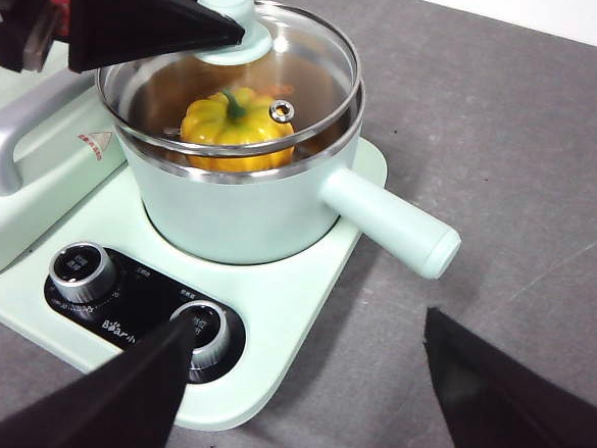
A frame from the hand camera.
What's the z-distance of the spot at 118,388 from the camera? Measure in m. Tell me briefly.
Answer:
Relative to the camera, the spot at 118,388 sits at a depth of 0.085 metres.
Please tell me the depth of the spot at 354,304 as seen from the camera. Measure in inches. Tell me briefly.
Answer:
The depth of the spot at 354,304 is 14.0 inches.
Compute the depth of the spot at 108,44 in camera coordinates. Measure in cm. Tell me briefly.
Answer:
The depth of the spot at 108,44 is 23.6 centimetres.
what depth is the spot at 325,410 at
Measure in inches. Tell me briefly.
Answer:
The spot at 325,410 has a depth from the camera of 12.0 inches.
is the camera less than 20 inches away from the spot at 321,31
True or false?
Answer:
true
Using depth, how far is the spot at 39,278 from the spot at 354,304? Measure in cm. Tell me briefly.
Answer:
Going straight from the spot at 39,278 to the spot at 354,304 covers 21.7 centimetres.
